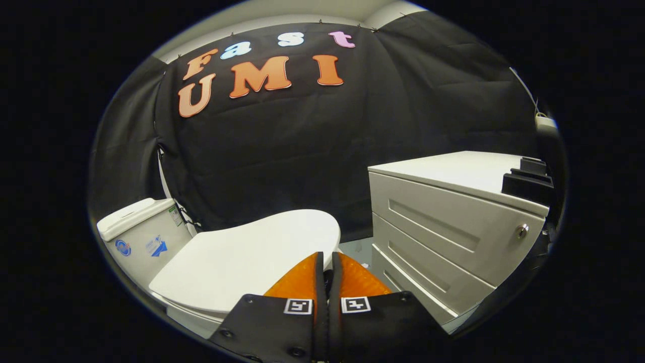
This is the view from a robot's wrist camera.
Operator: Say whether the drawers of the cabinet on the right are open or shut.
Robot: The drawers are shut.
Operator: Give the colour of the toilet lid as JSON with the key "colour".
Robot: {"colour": "white"}
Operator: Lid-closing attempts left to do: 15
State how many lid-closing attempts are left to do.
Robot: 15 attempts
Operator: What depth does the camera see the spot at column 240, row 175 at? Answer in a sentence.
Robot: Seen from the camera, the spot at column 240, row 175 lies at a depth of 0.943 metres.
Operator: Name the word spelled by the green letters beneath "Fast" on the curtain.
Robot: The letters beneath "Fast" are orange rather than green, and they spell "UMI".
Operator: Need the closer of the black cloth wall at column 312, row 151 and the white drawer cabinet at column 438, row 222 to the camera. Answer in a sentence.
Robot: Of the white drawer cabinet at column 438, row 222 and the black cloth wall at column 312, row 151, the one nearer the lens is the white drawer cabinet.
Operator: How far from the camera would you say the spot at column 193, row 141 is? Answer in a sentence.
Robot: The image puts the spot at column 193, row 141 at a depth of 0.793 metres.
Operator: Please report the distance between the lens and the spot at column 221, row 86. Answer in a sentence.
Robot: The range from the camera to the spot at column 221, row 86 is 0.697 metres.
